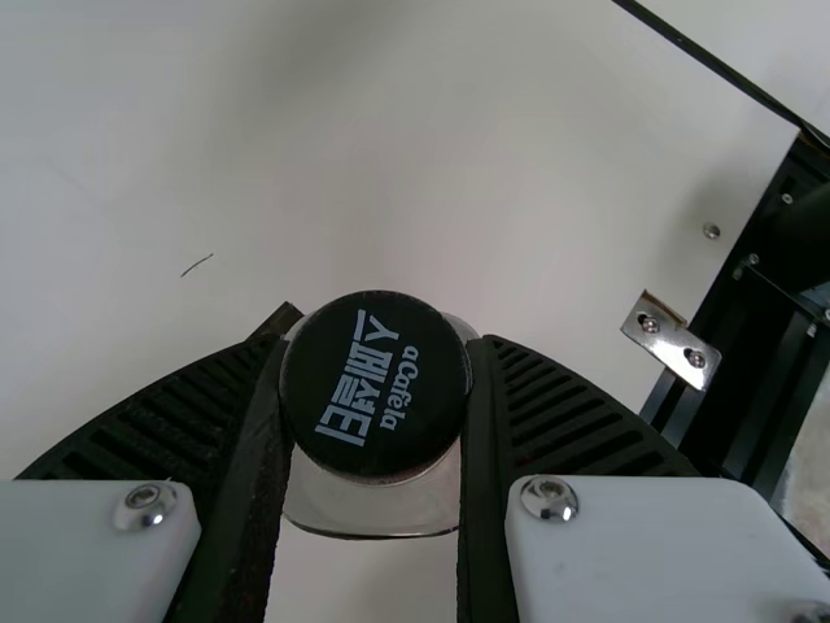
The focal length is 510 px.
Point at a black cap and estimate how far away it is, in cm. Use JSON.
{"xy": [376, 379], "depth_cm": 10.6}
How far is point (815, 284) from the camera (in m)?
0.37
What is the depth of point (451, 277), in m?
0.34
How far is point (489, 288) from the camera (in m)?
0.34
